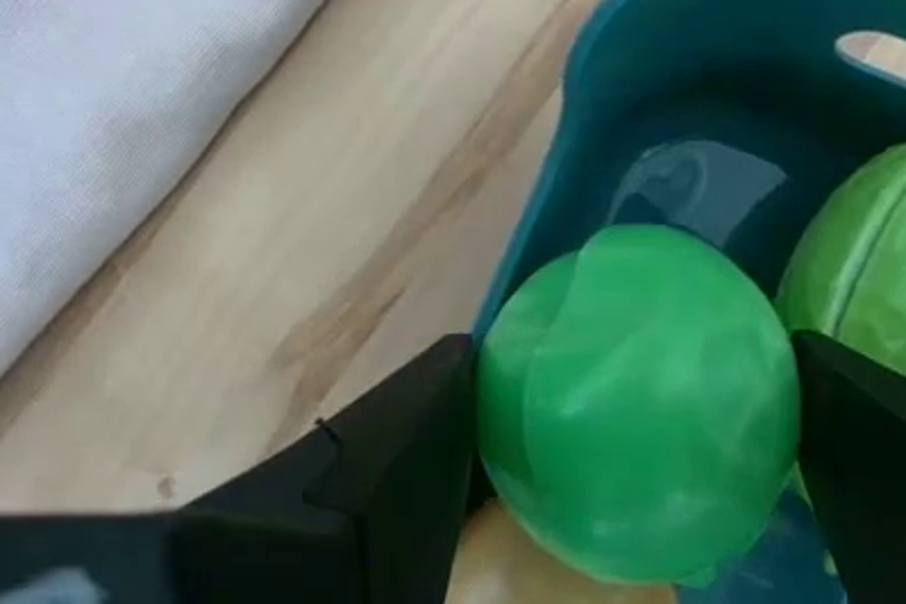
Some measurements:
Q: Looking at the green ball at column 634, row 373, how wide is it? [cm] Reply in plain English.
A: The physical width of the green ball at column 634, row 373 comes out to 3.8 cm.
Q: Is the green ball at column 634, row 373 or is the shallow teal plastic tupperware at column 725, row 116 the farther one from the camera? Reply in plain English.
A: Between the green ball at column 634, row 373 and the shallow teal plastic tupperware at column 725, row 116, the object deeper in the scene is the shallow teal plastic tupperware.
